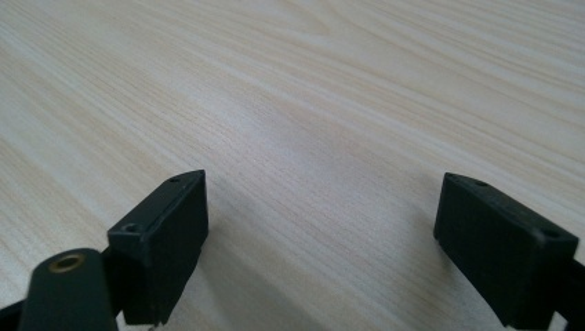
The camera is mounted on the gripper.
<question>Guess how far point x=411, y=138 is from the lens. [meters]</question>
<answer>Approximately 0.12 m</answer>
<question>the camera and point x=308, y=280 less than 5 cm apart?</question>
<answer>No</answer>
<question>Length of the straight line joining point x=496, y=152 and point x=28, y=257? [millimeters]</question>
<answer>Approximately 178 mm</answer>
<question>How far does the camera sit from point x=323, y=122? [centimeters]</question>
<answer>Approximately 13 cm</answer>
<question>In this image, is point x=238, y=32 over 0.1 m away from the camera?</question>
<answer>Yes</answer>
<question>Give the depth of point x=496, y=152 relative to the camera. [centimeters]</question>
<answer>Approximately 12 cm</answer>
